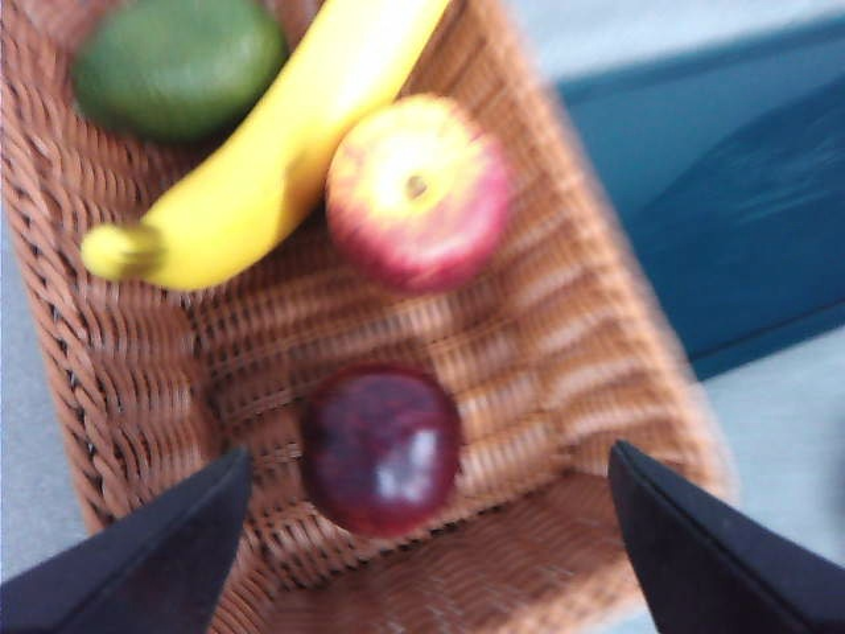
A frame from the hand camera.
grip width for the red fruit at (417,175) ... 6.6 cm
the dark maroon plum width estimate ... 5.2 cm
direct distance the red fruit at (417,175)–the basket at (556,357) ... 9.6 cm
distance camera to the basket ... 25.1 cm
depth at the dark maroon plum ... 19.2 cm
